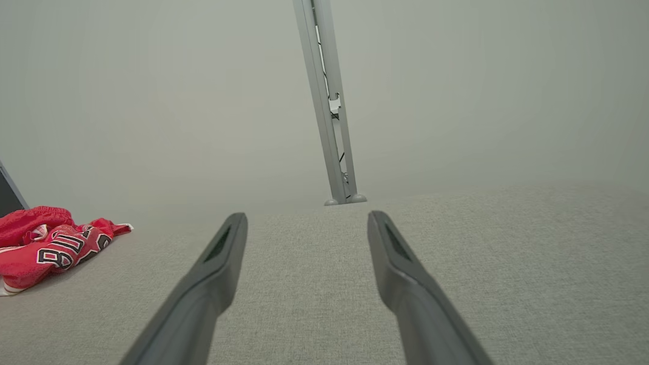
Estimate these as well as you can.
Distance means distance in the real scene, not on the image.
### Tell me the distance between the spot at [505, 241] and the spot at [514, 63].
45.2 cm.

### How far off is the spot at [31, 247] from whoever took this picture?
40.2 cm.

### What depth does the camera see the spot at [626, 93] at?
61.5 cm.

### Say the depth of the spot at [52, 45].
63.9 cm.

